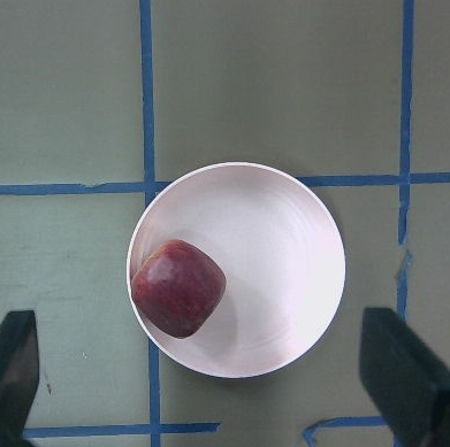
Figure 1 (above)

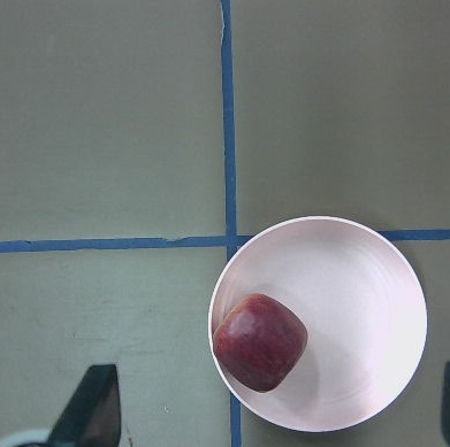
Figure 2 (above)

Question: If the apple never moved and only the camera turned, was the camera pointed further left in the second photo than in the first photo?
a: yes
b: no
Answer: a

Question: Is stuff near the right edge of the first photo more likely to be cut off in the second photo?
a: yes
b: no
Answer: a

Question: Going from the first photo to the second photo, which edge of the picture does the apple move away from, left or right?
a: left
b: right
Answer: a

